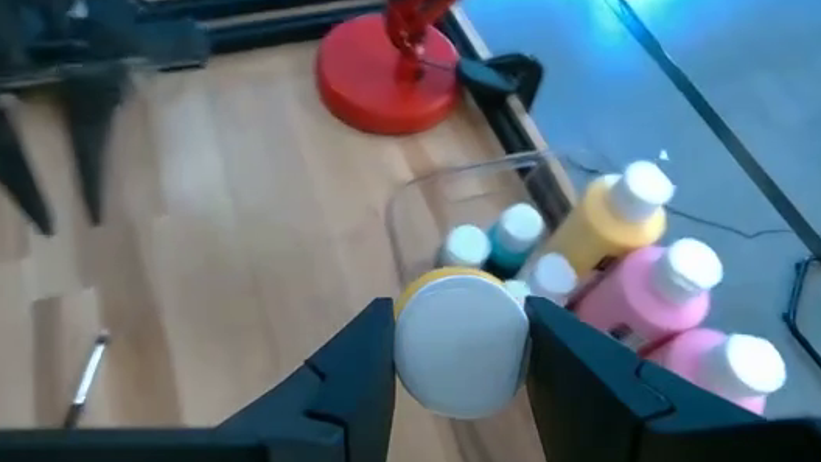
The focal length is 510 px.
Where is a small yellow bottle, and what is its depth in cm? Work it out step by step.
Position in the image: (614, 223)
Opposite edges: (591, 184), (626, 253)
Size in pixels = √((626 − 591)² + (253 − 184)²) = 77 px
Real size ≈ 4.5 cm
Distance from the camera = focal length × real size / size in pixels = 510 × 4.5 / 77 = 29.8 cm
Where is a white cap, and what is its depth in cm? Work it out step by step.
Position in the image: (642, 190)
Opposite edges: (613, 212), (662, 171)
Size in pixels = √((662 − 613)² + (212 − 171)²) = 64 px
Real size ≈ 3.3 cm
Distance from the camera = focal length × real size / size in pixels = 510 × 3.3 / 64 = 26.3 cm
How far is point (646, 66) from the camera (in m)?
1.891
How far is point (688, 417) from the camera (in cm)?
5.7
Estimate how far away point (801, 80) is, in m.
1.948
